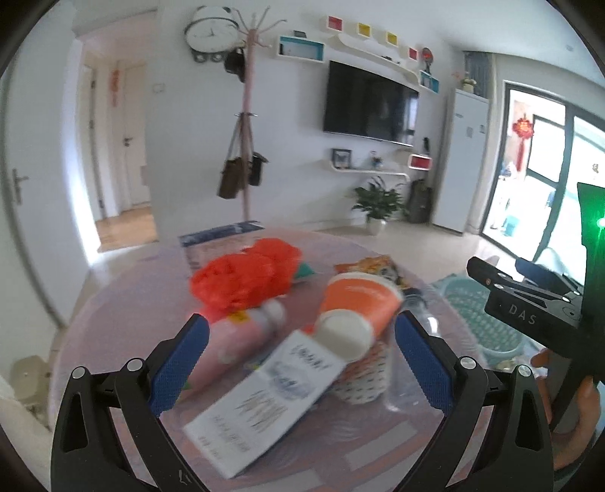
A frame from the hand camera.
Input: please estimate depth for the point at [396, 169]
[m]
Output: 2.173 metres
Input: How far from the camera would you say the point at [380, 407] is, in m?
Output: 0.176 metres
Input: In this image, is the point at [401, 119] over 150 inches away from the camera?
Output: no
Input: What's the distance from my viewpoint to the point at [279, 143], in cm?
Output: 161.3 centimetres
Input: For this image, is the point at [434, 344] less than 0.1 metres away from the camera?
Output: yes
